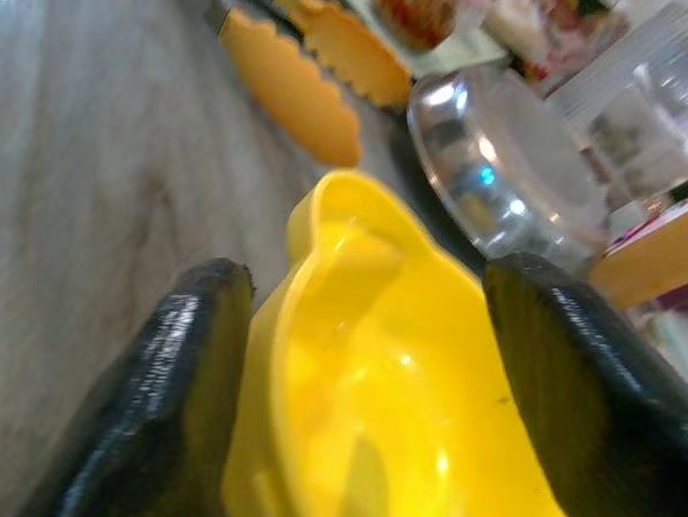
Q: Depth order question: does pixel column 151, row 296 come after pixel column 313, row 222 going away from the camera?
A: Yes.
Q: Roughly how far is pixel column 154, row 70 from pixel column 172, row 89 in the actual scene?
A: About 1.0 cm.
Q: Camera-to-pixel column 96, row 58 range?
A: About 16.5 cm.
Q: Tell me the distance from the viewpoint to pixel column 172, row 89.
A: About 18.0 cm.
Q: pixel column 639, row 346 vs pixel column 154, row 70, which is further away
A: Pixel column 154, row 70.
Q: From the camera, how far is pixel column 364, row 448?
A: About 14.8 cm.
